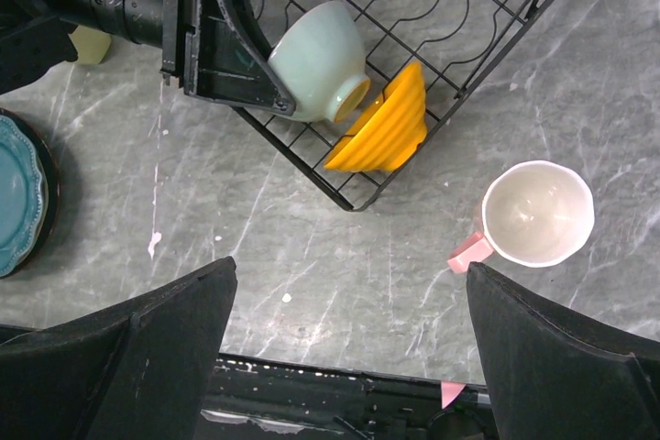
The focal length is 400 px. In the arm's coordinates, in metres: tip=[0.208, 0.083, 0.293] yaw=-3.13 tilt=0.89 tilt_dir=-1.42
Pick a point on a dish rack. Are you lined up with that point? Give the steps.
Dish rack: pixel (430, 34)
Spot straight below the gripper: (405, 237)
Error right in the image ≈ 0.028 m
Error up in the image ≈ 0.218 m
Image right, in the arm's axes = (cos(yaw), sin(yaw)) = (cos(-3.13), sin(-3.13)) = (-1.000, -0.012)
Image up, in the arm's axes = (-sin(yaw), cos(yaw)) = (0.012, -1.000)
Move = error right × image right + error up × image up = 0.028 × (-1.000, -0.012) + 0.218 × (0.012, -1.000) = (-0.025, -0.218) m
Goal = tip + move = (0.208, 0.083) + (-0.025, -0.218) = (0.183, -0.135) m
Distance to move = √((-0.025)² + (-0.218)²) = 0.219 m
Lined up (within 0.02 m)? 0.219 ≥ 0.02, so no
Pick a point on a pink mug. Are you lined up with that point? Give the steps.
Pink mug: pixel (535, 213)
Spot straight below the gripper: (405, 237)
Error right in the image ≈ 0.130 m
Error up in the image ≈ 0.024 m
Image right, in the arm's axes = (cos(yaw), sin(yaw)) = (cos(-3.13), sin(-3.13)) = (-1.000, -0.012)
Image up, in the arm's axes = (-sin(yaw), cos(yaw)) = (0.012, -1.000)
Move = error right × image right + error up × image up = 0.130 × (-1.000, -0.012) + 0.024 × (0.012, -1.000) = (-0.130, -0.026) m
Goal = tip + move = (0.208, 0.083) + (-0.130, -0.026) = (0.078, 0.057) m
Distance to move = √((-0.130)² + (-0.026)²) = 0.133 m
Lined up (within 0.02 m)? 0.133 ≥ 0.02, so no
